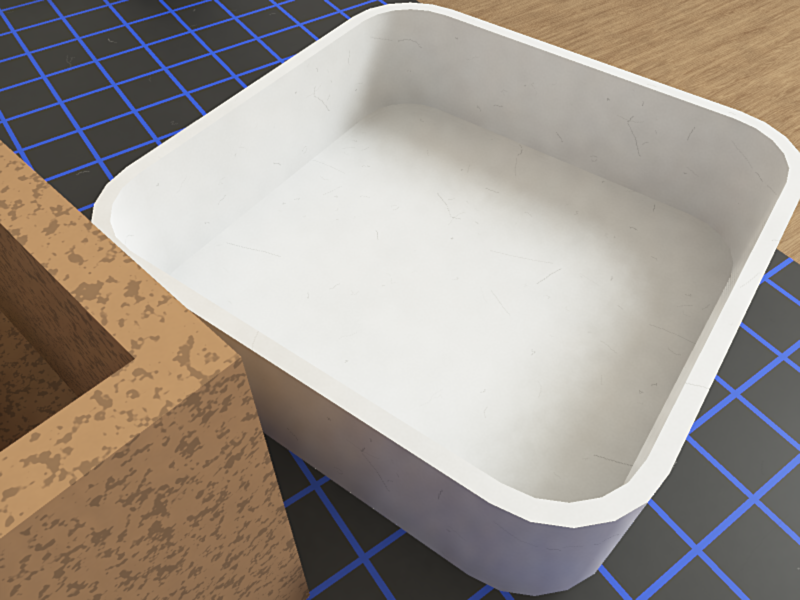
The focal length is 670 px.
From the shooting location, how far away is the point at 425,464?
165mm

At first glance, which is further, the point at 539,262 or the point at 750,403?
the point at 539,262

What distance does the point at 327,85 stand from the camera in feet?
0.973

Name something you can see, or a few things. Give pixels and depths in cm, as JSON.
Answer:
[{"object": "bin", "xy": [468, 274], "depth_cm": 26.9}]

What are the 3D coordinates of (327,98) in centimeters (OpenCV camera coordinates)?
(-3.2, -9.0, 30.1)

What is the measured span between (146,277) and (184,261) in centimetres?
16.7

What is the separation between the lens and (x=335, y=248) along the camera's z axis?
27.7 cm

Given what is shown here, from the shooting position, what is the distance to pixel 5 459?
0.090m

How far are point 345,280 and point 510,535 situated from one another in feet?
0.425

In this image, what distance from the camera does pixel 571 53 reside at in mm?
283

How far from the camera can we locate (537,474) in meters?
0.215

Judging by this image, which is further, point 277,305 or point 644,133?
point 644,133

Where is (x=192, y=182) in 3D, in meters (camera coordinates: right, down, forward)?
(-0.078, -0.044, 0.254)

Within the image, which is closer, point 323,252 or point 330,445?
point 330,445

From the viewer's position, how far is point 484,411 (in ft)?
0.753

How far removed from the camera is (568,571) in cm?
18.1

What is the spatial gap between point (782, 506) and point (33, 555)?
212 mm

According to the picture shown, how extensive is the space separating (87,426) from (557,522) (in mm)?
106
